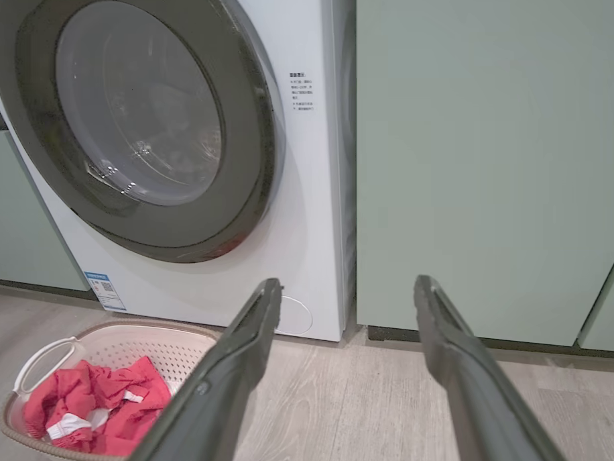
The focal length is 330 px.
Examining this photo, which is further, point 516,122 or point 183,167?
point 183,167

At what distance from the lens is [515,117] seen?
1.300 ft

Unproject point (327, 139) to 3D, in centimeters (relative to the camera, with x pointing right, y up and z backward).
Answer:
(3.1, 12.9, -47.5)

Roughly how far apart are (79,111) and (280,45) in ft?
1.281

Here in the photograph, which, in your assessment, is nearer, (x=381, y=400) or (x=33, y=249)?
(x=381, y=400)

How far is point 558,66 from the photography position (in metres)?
0.357

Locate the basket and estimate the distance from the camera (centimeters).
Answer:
[137,334], 63.3 centimeters

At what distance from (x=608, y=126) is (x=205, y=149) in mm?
582

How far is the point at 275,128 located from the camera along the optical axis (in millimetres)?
451

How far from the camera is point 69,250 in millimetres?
784

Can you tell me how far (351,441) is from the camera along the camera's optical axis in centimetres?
53.1

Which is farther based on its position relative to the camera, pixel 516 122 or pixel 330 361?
pixel 330 361

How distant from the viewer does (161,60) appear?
50.7 cm

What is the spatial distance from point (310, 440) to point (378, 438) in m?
0.114

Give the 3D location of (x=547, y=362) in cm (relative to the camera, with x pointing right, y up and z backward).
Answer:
(49.8, -27.4, -61.8)

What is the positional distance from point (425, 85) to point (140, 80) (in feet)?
1.431

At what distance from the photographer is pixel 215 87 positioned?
460 millimetres

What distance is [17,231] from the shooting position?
79.8 cm
